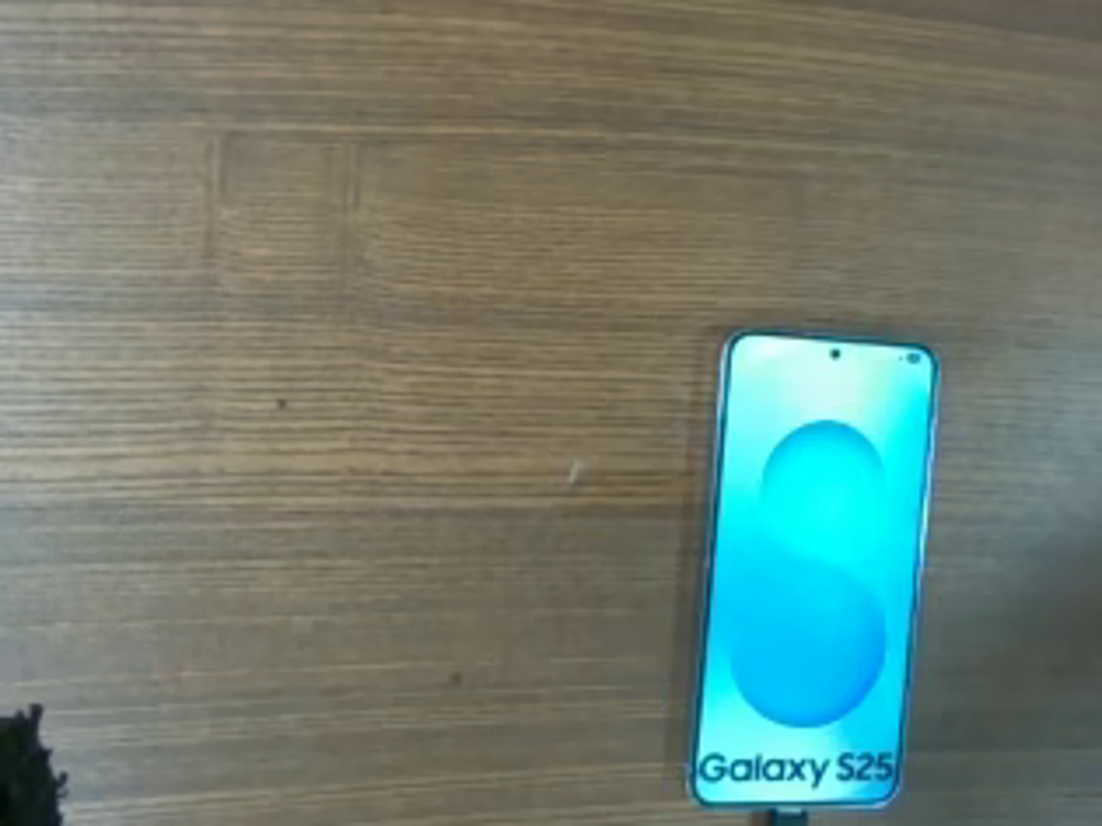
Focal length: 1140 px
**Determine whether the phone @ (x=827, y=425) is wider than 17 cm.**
no

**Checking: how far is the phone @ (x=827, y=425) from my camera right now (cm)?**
34.7

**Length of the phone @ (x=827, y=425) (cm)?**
14.5

